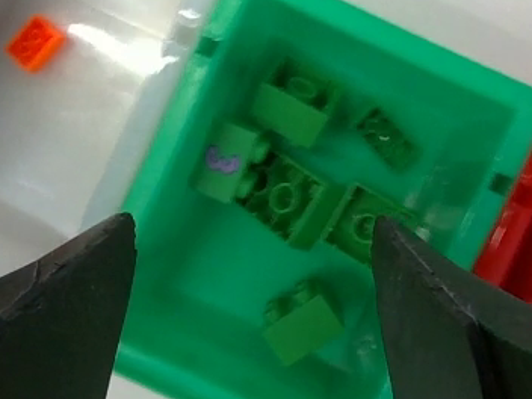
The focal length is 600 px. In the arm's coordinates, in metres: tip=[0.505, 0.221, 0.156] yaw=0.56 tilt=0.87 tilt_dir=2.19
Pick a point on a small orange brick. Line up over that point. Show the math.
Small orange brick: at (37, 44)
Where the gripper would land: (280, 197)
Error right in the picture: about -0.118 m
Error up in the picture: about 0.070 m
Picture right, in the arm's axes = (cos(yaw), sin(yaw)) = (cos(0.56), sin(0.56)) = (0.847, 0.531)
Picture up, in the arm's axes = (-sin(yaw), cos(yaw)) = (-0.531, 0.847)
Move = error right * picture right + error up * picture up = -0.118 * (0.847, 0.531) + 0.070 * (-0.531, 0.847) = (-0.137, -0.003) m
Goal = tip + move = (0.505, 0.221) + (-0.137, -0.003) = (0.368, 0.218) m
Length of the move = sqrt((-0.137)^2 + (-0.003)^2) = 0.137 m
Already lined up (within 0.02 m)? 0.137 >= 0.02, so no
